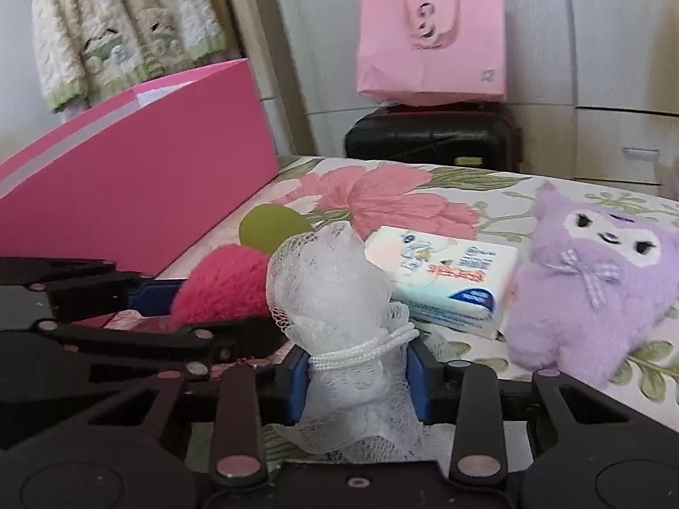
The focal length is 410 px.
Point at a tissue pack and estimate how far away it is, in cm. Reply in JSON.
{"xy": [447, 277], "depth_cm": 17.3}
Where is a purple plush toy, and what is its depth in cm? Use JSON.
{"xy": [609, 274], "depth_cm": 13.8}
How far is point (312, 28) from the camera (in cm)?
91.6
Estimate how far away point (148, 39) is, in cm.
89.9
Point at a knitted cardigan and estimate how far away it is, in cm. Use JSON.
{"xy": [116, 11], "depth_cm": 79.1}
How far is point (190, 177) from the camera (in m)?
0.275
